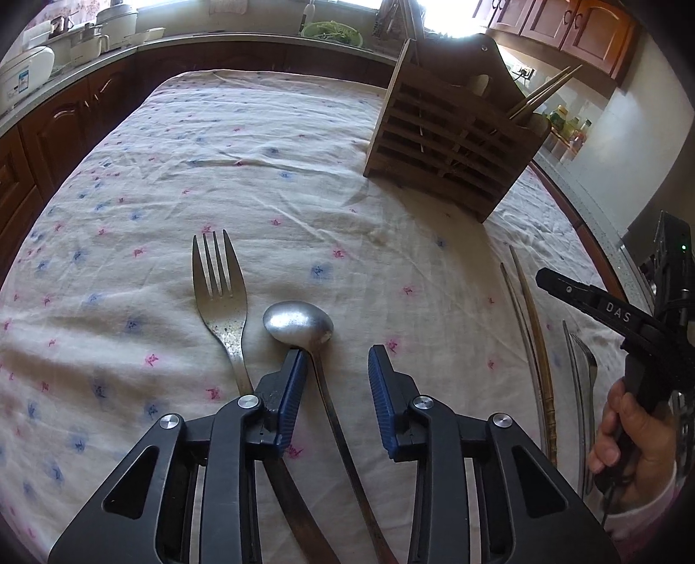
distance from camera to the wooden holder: 7.6 inches
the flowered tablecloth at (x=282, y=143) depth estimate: 9.1 inches
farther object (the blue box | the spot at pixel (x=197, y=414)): not found
